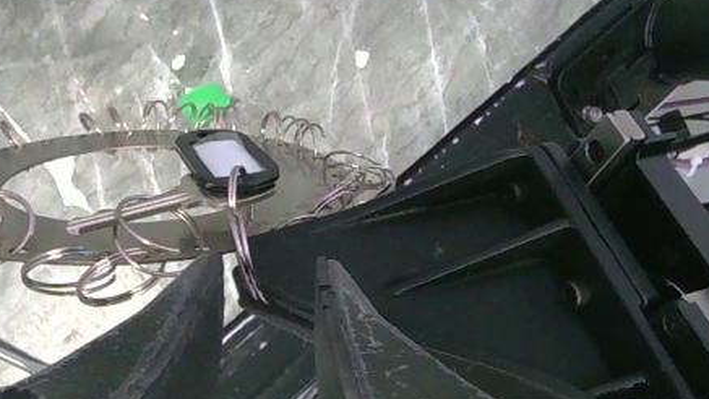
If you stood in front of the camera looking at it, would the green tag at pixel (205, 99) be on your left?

no

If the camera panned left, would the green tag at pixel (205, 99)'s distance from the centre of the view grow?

no

